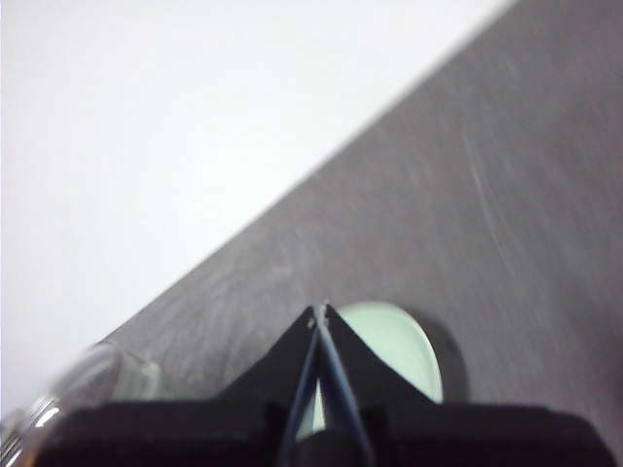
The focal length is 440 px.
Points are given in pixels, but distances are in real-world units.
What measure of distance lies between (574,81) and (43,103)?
0.800 metres

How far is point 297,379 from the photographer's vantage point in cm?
8.6

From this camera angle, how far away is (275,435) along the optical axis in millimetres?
65

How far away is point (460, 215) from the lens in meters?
0.420

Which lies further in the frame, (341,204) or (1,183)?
(1,183)

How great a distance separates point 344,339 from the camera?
0.106 metres

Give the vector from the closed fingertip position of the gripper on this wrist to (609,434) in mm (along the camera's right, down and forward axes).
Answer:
(146, 76, 86)

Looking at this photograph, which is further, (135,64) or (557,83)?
(135,64)

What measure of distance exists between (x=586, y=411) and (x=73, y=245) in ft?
3.094

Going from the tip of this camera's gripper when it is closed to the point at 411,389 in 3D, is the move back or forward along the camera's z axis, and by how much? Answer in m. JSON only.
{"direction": "back", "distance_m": 0.051}

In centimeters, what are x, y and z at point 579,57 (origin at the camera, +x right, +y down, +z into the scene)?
(27.3, -18.3, 46.2)

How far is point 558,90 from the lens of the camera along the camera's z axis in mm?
448

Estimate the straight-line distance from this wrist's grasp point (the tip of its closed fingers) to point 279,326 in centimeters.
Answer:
39.5

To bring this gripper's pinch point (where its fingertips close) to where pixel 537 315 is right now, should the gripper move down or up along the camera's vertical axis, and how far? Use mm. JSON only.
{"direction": "down", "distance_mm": 29}

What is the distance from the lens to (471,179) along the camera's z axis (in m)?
0.449

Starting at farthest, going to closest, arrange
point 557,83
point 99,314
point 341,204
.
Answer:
point 99,314
point 341,204
point 557,83

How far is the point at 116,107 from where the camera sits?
2.500ft

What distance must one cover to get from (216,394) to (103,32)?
1.919ft

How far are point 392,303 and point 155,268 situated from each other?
2.255 feet

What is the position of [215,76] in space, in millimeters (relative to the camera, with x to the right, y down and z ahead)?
(-173, -260, 734)

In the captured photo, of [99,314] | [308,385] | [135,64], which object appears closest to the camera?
[308,385]

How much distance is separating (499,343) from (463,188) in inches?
7.64

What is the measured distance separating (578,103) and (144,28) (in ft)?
2.052

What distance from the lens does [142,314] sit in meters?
0.972

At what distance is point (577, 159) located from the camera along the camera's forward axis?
1.192 ft

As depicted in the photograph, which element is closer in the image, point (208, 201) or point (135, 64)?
point (135, 64)

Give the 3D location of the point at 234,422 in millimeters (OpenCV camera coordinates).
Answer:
(-10, 23, 54)
